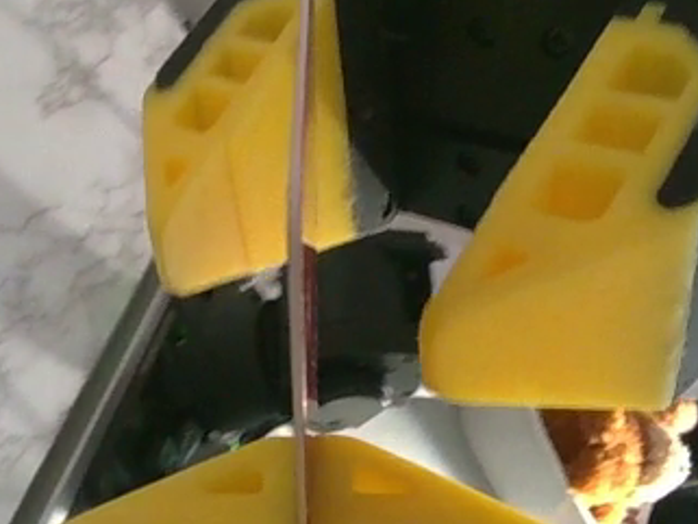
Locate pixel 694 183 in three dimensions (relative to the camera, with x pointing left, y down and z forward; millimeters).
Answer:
(-44, -10, 111)

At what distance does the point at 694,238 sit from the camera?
0.359 feet

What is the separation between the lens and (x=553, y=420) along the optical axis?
77.6 cm

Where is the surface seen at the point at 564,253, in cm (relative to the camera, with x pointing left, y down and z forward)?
(-2.7, -0.1, 11.1)

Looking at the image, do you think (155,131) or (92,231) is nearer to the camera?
(155,131)

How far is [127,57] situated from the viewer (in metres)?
0.515

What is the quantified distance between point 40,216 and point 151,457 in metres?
0.129

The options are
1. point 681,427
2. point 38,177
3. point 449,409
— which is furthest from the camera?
point 681,427

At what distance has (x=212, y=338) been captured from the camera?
1.404ft

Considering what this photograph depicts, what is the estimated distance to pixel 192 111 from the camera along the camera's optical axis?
6.04 inches

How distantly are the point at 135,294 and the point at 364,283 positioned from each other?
0.448 ft

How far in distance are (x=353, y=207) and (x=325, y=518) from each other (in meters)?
0.117

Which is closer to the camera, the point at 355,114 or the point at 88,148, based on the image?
the point at 355,114

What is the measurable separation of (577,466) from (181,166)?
0.700m

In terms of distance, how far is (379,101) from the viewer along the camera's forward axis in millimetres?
183

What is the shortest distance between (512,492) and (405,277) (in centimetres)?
45.6

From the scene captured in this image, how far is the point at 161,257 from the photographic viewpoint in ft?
0.453

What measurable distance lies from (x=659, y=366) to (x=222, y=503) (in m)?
0.069

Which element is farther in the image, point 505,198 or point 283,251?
point 283,251

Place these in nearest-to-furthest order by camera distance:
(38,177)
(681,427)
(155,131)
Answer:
(155,131) < (38,177) < (681,427)

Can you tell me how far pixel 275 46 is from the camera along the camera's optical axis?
0.154 m

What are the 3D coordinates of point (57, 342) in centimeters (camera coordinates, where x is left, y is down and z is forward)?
(13.6, 3.7, 39.1)

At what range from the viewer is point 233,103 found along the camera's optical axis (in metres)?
0.148
